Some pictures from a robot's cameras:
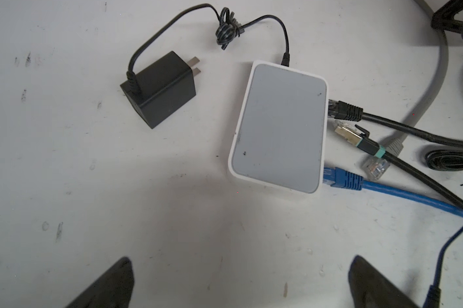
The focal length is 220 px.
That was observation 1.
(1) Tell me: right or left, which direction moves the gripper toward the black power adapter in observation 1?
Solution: left
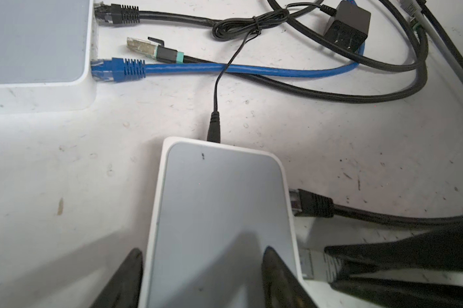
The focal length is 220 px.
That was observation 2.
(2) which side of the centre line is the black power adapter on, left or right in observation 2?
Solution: right
